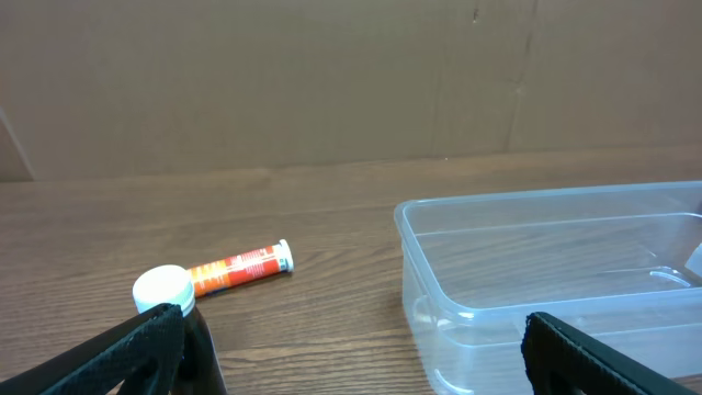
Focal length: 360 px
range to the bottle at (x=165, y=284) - 19.8 centimeters
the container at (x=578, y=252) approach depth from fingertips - 22.6 centimeters
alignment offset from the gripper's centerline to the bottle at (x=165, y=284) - 10.4 centimeters left, 5.8 centimeters down
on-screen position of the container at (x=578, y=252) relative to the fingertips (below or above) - above
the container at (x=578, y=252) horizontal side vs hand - right
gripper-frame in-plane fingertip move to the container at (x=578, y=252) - 22.8 centimeters right, 13.3 centimeters down
